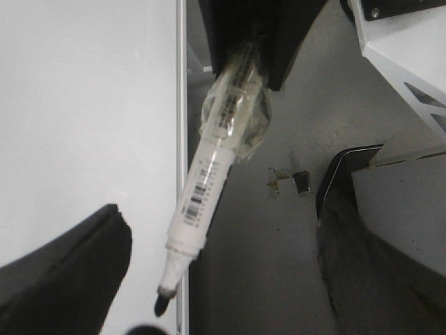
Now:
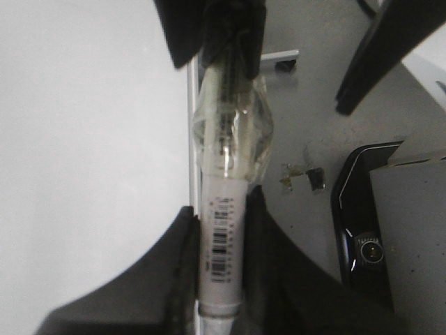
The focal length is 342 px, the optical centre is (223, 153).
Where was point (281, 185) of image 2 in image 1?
[268, 189]
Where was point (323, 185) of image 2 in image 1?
[309, 188]
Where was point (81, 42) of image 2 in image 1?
[78, 48]
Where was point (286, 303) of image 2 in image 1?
on the gripper
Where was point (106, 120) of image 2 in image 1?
[101, 121]
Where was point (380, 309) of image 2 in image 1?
on the gripper
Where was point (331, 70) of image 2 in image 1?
[315, 77]
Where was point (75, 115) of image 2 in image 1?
[72, 116]
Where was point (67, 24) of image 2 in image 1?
[64, 31]
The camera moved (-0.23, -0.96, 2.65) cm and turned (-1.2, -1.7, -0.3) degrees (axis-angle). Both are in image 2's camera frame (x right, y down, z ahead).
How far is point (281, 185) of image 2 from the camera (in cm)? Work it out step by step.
In image 1: (268, 189)
Lens distortion: small
With the camera's turn undone = (268, 189) rotated by (1.2, 1.7, 0.3) degrees = (278, 182)
Disparity in x = 278 - 281 = -3 px, too small to triangulate
Depth: about 104.2 cm
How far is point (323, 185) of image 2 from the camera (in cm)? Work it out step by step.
In image 1: (309, 188)
Lens distortion: small
With the camera's turn undone = (309, 188) rotated by (1.2, 1.7, 0.3) degrees = (320, 182)
Disparity in x = 320 - 323 = -3 px, too small to triangulate
Depth: about 101.3 cm
